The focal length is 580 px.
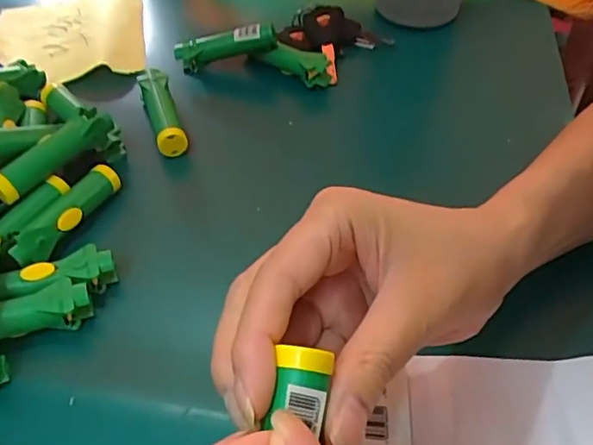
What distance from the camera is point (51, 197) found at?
345 millimetres

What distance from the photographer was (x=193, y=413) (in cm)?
29.8

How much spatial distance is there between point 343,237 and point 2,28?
0.436m

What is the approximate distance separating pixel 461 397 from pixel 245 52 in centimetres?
30.1

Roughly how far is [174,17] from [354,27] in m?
0.277

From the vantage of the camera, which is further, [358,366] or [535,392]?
[535,392]

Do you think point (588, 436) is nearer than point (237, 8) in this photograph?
Yes

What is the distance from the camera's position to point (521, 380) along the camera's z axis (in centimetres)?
28.4

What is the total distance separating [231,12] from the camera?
2.113 feet

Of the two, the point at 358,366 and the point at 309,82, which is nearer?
the point at 358,366

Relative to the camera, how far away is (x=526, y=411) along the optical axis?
27.6 cm

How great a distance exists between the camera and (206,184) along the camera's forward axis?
41.1 centimetres

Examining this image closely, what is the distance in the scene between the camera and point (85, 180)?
35.1 cm

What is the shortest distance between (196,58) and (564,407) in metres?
0.345

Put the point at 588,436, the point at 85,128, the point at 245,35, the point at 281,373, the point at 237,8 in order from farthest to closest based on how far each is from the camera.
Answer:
the point at 237,8
the point at 245,35
the point at 85,128
the point at 588,436
the point at 281,373

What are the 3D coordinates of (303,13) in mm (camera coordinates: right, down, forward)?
(6, -172, 473)

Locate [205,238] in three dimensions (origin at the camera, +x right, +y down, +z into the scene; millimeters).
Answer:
(-62, 11, 391)

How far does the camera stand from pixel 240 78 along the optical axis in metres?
0.468

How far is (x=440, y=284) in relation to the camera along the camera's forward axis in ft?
0.651

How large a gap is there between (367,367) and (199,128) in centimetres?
28.5

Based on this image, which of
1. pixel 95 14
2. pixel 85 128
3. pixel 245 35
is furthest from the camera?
pixel 95 14

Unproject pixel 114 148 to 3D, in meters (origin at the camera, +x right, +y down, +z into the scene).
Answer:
(-0.122, -0.049, 0.384)

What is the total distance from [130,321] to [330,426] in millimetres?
180
